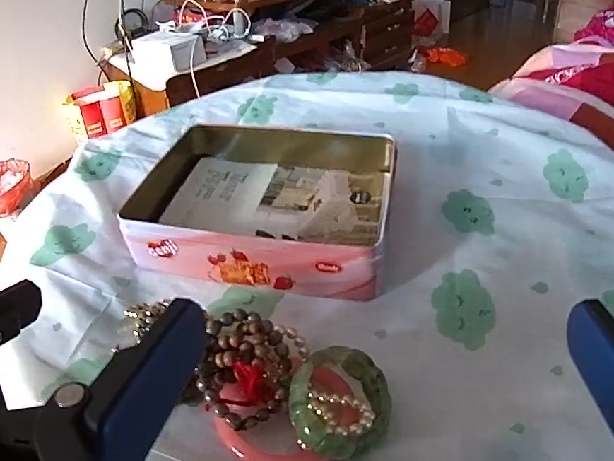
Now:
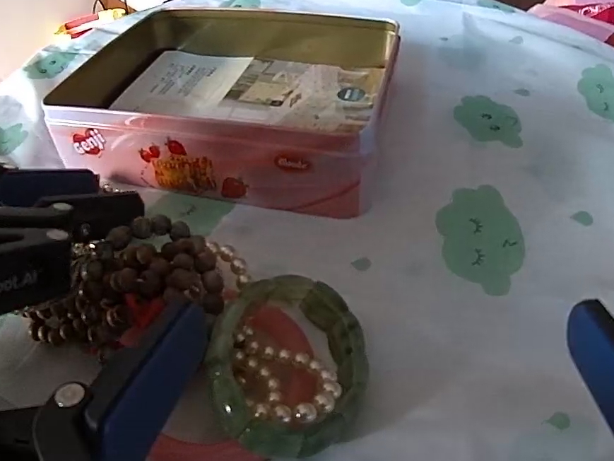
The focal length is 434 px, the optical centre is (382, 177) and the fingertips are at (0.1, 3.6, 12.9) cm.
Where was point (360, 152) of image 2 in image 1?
[376, 258]
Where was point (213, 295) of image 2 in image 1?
[284, 361]
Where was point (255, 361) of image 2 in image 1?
[315, 401]
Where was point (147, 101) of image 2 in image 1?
[195, 205]
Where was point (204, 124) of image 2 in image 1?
[260, 239]
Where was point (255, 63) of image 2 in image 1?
[279, 170]
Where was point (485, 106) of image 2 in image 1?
[466, 200]
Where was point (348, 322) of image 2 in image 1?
[375, 373]
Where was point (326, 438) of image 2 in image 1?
[369, 445]
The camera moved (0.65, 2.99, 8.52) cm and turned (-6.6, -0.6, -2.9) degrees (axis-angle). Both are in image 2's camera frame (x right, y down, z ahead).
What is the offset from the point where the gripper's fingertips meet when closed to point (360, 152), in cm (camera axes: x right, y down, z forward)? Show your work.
In image 1: (376, 258)
Lens distortion: small
With the camera's turn undone = (376, 258) rotated by (6.6, 0.6, 2.9) degrees = (378, 207)
Disparity in y = 207 − 152 = 55 px
Pixels from centre = 207 − 177 = 30 px
Depth = (focal length × move down − pixels from centre × move ahead) ÷ disparity = (434 × 2.99 − 30 × 8.52) ÷ 55 = (1297.66 − 255.6) ÷ 55 = 1042.06 ÷ 55 = 18.9 cm
Right of the camera = (x − centre x) × depth ÷ focal length = (360 − 382) × 18.9 ÷ 434 = -1.0 cm
Down from the camera = (y − centre y) × depth ÷ focal length = (152 − 177) × 18.9 ÷ 434 = -1.1 cm
From the fingertips = (right, down, depth) − fingertips = (-1.0, -1.1, 18.9) − (0.1, 3.6, 12.9) = (-1.1, -4.7, 6.0) cm
Between the fingers? no
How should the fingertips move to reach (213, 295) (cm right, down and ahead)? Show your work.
In image 1: (284, 361)
Lens distortion: significant, but it mostly cancels in the depth
With the camera's turn undone = (284, 361) rotated by (6.6, 0.6, 2.9) degrees = (285, 299)
Disparity in x = 285 − 213 = 72 px
Pixels from centre = 285 − 382 = -97 px
Depth = (focal length × move right − pixels from centre × move ahead) ÷ disparity = (434 × 0.65 − (-97) × 8.52) ÷ 72 = (282.1 − (-826.44)) ÷ 72 = 1108.54 ÷ 72 = 15.4 cm
Right of the camera ≈ -6.5 cm
Down from the camera ≈ 4.6 cm
From the fingertips = (right, down, depth) − fingertips = (-6.5, 4.6, 15.4) − (0.1, 3.6, 12.9) = (-6.6, 1.0, 2.5) cm
Between the fingers? no
